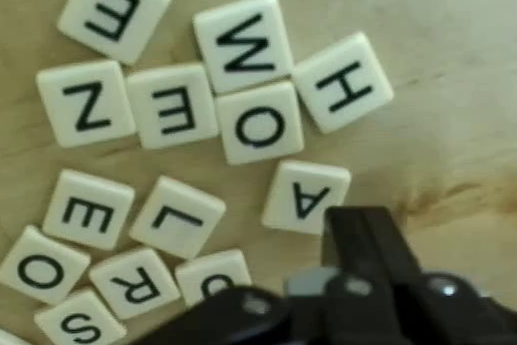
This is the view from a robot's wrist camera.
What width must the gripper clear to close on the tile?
Roughly 1.9 centimeters.
